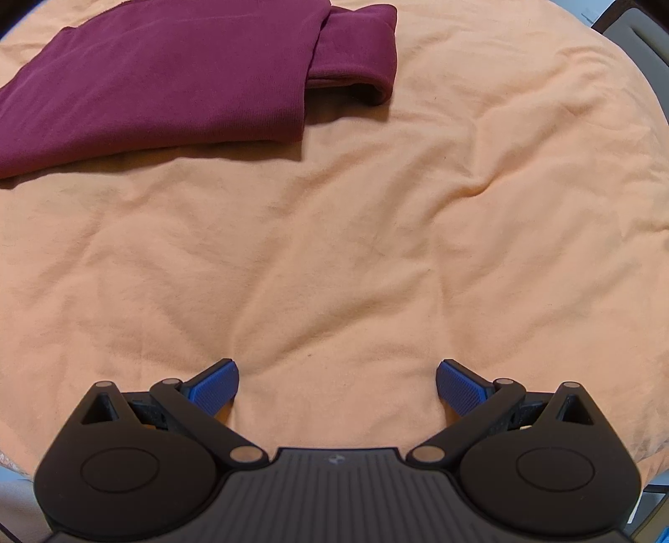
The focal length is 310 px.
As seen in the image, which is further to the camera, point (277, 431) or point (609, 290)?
point (609, 290)

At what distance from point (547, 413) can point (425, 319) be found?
3.64 inches

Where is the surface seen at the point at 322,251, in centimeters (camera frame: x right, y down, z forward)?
(-0.9, -2.3, 15.6)

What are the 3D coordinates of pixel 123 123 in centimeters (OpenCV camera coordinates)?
(-14.2, -11.4, 14.4)

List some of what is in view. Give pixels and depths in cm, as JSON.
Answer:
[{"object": "garment", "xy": [167, 79], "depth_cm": 15.2}, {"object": "orange blanket", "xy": [376, 230], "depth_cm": 16.4}]

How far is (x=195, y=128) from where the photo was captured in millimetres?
153

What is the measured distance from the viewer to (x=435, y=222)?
173 mm

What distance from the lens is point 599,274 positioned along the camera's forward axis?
180mm

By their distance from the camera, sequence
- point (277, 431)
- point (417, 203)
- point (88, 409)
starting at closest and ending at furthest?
point (88, 409) < point (277, 431) < point (417, 203)

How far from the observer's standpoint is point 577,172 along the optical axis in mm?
209

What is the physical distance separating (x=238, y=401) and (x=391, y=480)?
11.0 cm

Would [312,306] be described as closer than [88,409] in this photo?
No

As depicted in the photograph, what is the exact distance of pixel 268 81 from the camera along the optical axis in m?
0.154

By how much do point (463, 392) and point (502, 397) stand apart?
29mm

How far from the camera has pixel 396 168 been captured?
0.576 ft

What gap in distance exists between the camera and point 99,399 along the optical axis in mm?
70

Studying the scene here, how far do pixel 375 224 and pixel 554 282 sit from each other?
0.128 meters

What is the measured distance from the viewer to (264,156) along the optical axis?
0.538 ft
